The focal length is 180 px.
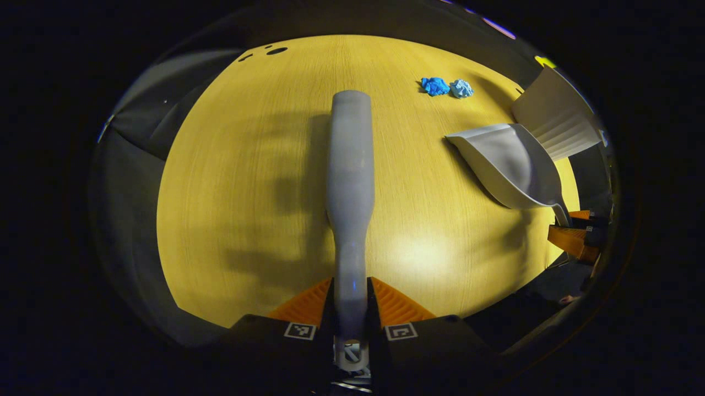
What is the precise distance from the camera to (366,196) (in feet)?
0.37

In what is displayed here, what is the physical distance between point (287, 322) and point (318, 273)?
0.295 ft

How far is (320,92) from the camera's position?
0.19 metres

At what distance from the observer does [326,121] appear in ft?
0.59

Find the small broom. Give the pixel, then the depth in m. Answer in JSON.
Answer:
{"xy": [349, 165], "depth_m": 0.115}

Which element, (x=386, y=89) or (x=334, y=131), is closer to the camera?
(x=334, y=131)

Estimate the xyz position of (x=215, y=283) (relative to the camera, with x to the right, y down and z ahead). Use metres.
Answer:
(-0.162, 0.109, 0.138)

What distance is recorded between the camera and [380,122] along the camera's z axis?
18.7cm

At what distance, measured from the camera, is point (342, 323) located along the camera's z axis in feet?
0.29

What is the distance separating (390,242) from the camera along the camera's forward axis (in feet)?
0.53

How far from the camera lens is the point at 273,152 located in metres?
0.17

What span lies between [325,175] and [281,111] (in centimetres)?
11.4

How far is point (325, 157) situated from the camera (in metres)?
0.17

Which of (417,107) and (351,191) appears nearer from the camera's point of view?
(351,191)

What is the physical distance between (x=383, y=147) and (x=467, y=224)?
0.461ft

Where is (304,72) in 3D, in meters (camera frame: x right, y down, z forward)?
(-0.074, -0.228, 0.194)

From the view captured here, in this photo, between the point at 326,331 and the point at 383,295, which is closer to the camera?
the point at 326,331

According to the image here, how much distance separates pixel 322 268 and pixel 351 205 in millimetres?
86
